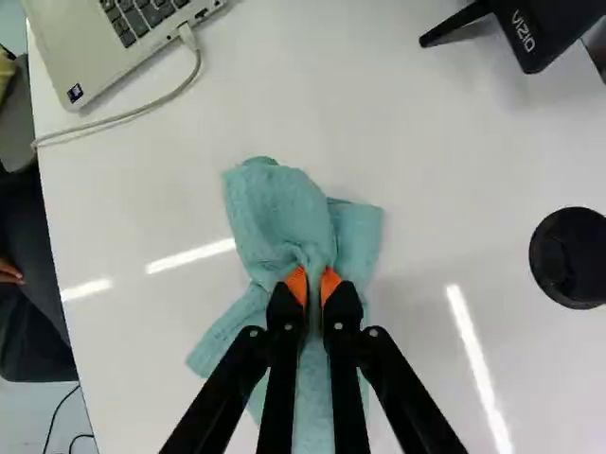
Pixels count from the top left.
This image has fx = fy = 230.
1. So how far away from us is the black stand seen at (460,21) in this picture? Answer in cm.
The camera is 19.9 centimeters from the black stand seen at (460,21).
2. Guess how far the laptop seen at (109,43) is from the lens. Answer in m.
0.240 meters or so.
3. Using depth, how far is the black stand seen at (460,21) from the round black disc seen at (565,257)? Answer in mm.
232 millimeters
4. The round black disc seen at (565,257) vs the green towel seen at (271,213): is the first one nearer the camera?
no
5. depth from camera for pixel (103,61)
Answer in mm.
Looks like 239 millimeters.
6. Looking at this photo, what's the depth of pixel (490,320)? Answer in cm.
Depth: 19.7 centimeters.
